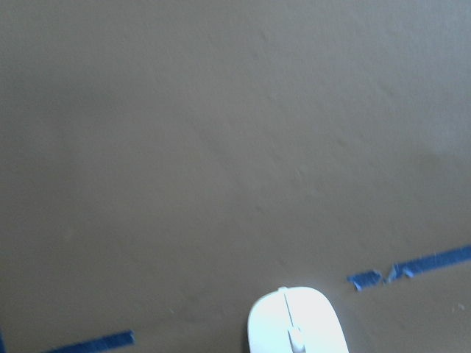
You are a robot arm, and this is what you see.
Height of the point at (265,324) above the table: 1.8 cm
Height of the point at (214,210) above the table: 0.0 cm
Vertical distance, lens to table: 22.1 cm
